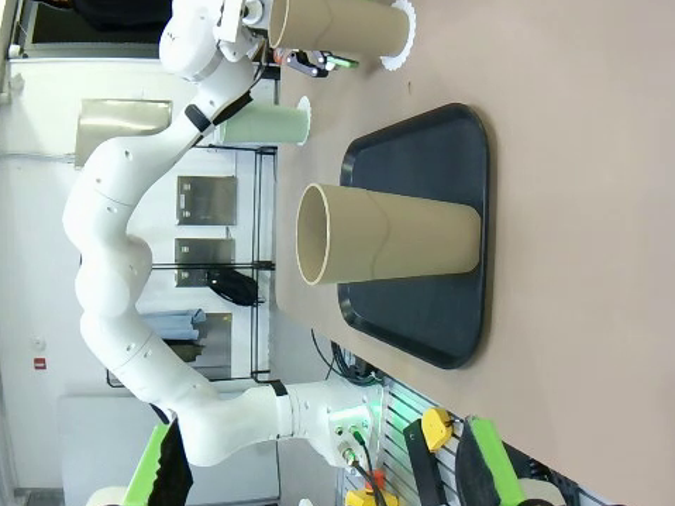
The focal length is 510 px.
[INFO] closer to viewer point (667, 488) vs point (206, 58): point (667, 488)
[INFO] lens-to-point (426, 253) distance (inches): 17.3
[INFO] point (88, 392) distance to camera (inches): 148.4
